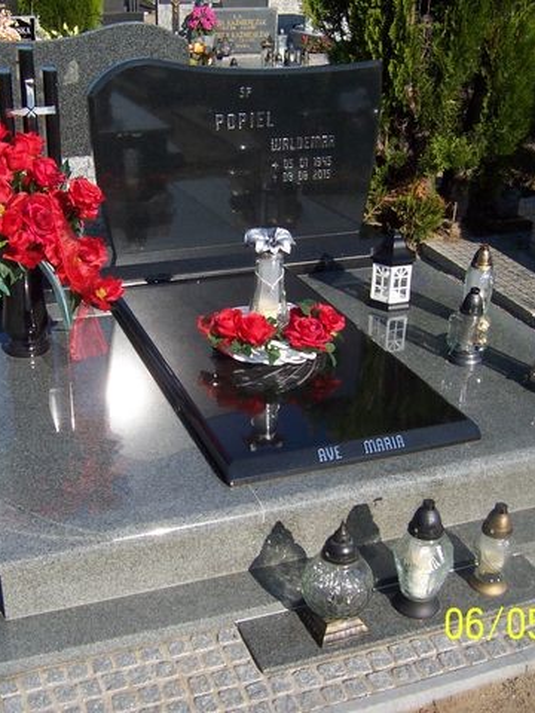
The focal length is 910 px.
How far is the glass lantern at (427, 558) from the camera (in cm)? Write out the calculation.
Edges: (424, 499), (424, 619)
True size ≈ 27.6 cm
Size in pixels = 619 - 499 = 120 px
Distance from the camera = focal length · true size / size in pixels = 910 · 27.6 / 120 = 209.3 cm
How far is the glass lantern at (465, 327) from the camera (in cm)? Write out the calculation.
Edges: (474, 287), (462, 366)
True size ≈ 24.9 cm
Size in pixels = √((474 - 462)² + (366 - 287)²) = 80 px
Distance from the camera = focal length · true size / size in pixels = 910 · 24.9 / 80 = 283.2 cm
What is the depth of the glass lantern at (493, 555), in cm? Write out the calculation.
Edges: (497, 502), (488, 596)
True size ≈ 22.4 cm
Size in pixels = √((497 - 488)² + (596 - 502)²) = 94 px
Distance from the camera = focal length · true size / size in pixels = 910 · 22.4 / 94 = 216.9 cm
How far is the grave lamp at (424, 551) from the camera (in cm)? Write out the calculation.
Edges: (424, 499), (424, 619)
True size ≈ 27.6 cm
Size in pixels = 619 - 499 = 120 px
Distance from the camera = focal length · true size / size in pixels = 910 · 27.6 / 120 = 209.3 cm
